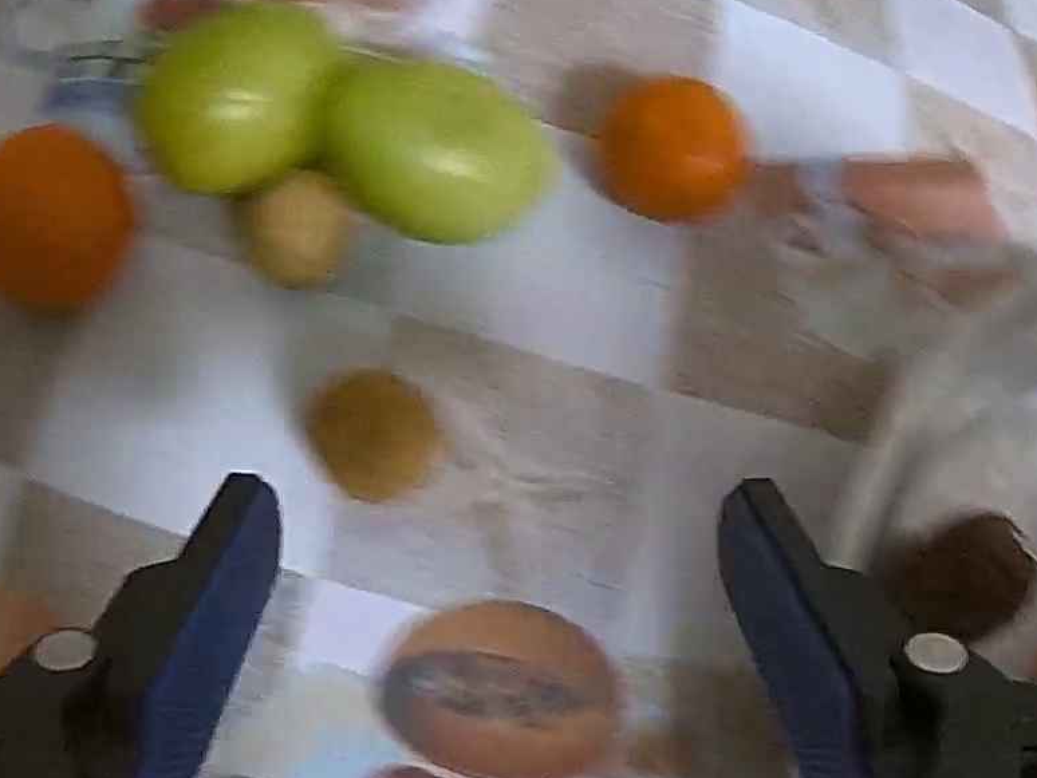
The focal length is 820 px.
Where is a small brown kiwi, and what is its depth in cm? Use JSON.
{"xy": [374, 433], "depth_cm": 15.3}
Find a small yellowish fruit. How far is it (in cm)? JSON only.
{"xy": [300, 232], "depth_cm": 16.8}
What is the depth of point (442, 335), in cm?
18.6
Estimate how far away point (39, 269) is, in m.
0.148
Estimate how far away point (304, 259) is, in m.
0.168
